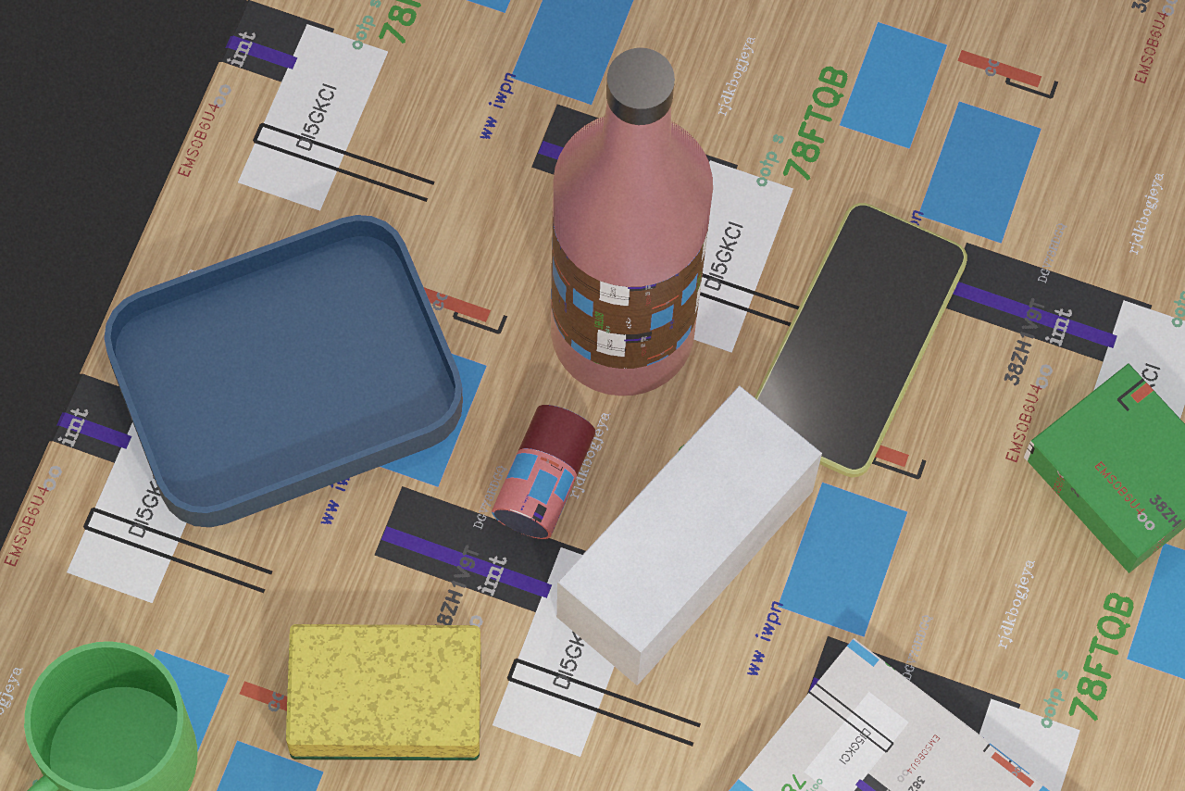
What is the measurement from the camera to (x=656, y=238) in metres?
1.590

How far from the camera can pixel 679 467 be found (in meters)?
1.693

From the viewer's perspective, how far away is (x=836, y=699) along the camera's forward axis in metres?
1.685

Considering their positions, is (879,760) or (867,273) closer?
(879,760)

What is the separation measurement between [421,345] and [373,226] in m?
0.068

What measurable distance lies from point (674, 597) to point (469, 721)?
0.388ft

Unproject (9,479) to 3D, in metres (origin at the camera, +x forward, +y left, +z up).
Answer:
(2.493, 0.428, -0.062)

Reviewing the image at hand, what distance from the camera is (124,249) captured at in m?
2.558

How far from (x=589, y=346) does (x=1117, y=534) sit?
28.4 centimetres

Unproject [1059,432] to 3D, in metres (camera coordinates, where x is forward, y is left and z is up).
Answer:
(1.739, -0.239, -0.019)

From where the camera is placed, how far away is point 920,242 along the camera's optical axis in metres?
1.795

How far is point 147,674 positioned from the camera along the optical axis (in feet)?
5.484

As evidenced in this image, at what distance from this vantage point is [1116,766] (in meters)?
1.706

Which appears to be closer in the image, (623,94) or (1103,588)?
(623,94)

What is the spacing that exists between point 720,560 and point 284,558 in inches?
9.02

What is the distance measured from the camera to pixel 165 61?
2613 millimetres
